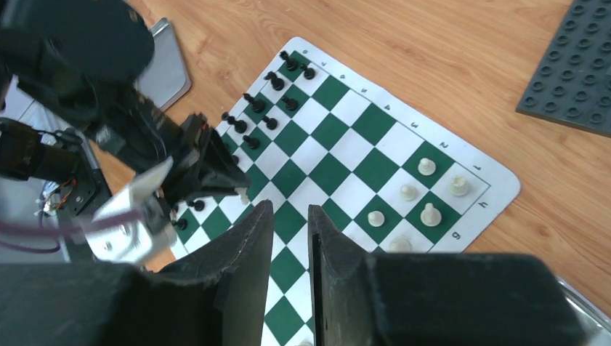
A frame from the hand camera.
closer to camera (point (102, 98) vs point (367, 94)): point (102, 98)
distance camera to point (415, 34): 14.1 inches
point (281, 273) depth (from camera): 13.7 inches
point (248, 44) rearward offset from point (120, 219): 10.8 inches
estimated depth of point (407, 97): 13.5 inches
